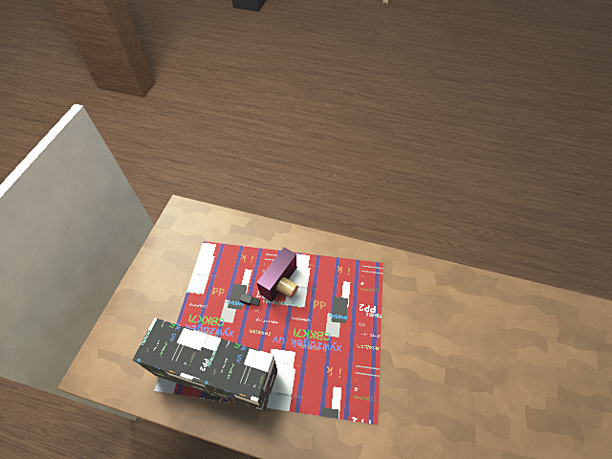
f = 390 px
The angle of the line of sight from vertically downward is 33°.
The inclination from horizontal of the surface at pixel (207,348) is 0°.
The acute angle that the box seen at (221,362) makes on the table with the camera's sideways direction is 17°.
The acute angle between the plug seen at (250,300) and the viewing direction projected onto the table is 73°.
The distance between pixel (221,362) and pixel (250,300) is 20 centimetres.
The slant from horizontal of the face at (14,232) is 90°.
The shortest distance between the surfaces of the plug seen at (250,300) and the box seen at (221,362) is 11 centimetres.
